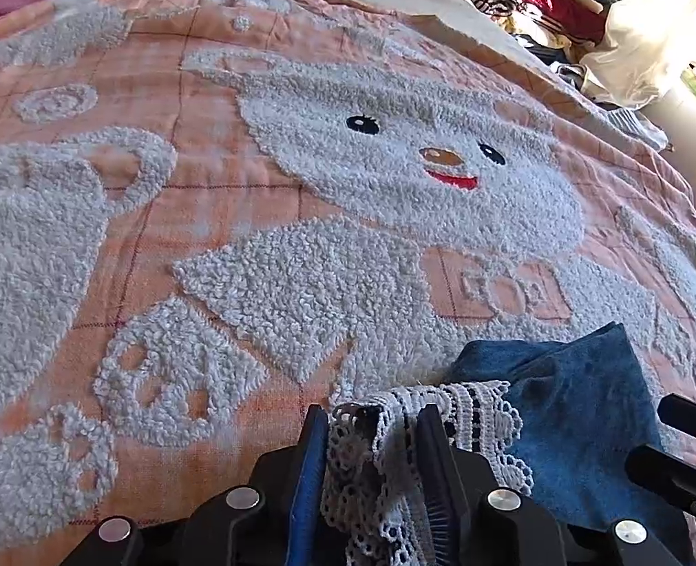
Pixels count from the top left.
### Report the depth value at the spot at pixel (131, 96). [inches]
around 10.2 inches

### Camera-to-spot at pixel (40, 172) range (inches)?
around 7.0 inches

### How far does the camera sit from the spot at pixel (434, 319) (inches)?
around 7.8 inches

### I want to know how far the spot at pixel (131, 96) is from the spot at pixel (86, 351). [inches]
around 8.2 inches

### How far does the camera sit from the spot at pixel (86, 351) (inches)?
around 5.6 inches

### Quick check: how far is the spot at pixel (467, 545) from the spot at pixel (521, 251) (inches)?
around 8.7 inches

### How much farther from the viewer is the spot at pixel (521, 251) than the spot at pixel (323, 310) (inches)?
around 2.8 inches

